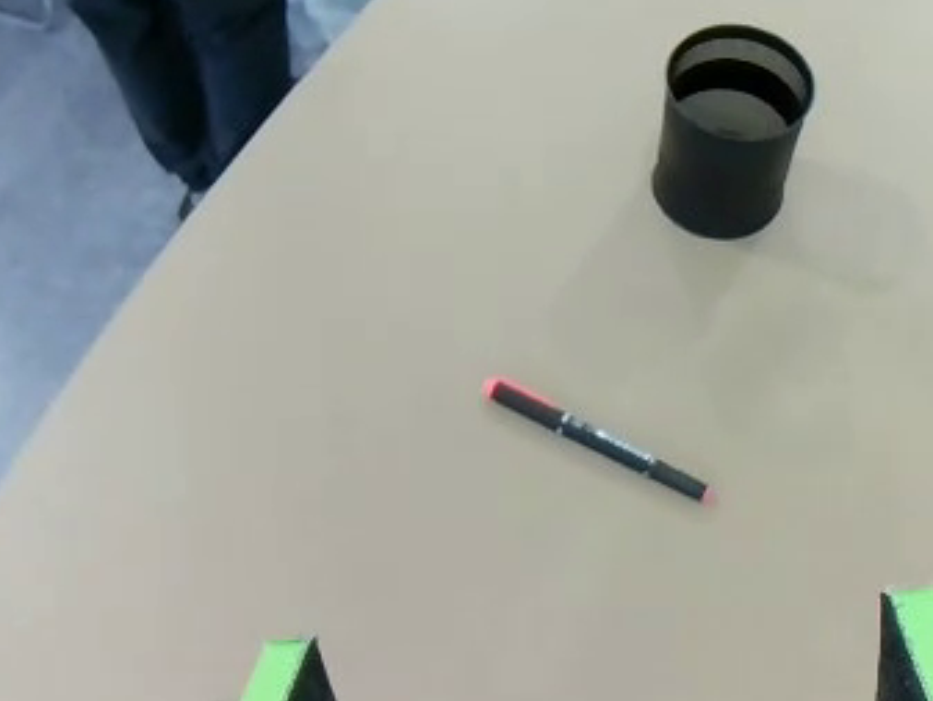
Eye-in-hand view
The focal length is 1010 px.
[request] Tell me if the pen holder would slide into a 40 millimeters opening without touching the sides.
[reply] nope
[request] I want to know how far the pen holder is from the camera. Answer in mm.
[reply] That's 566 millimeters.
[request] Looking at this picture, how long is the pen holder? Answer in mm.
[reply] Looks like 124 millimeters.
